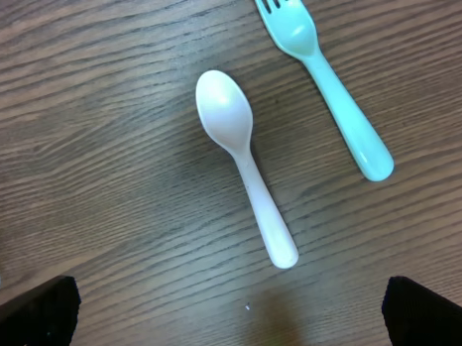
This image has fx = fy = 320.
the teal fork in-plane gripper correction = Right by 4 cm, up by 8 cm
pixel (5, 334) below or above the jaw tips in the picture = Below
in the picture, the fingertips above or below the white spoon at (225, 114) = Below
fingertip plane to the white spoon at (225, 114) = 13 cm
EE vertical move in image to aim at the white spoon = Up
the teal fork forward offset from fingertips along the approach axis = 14 cm
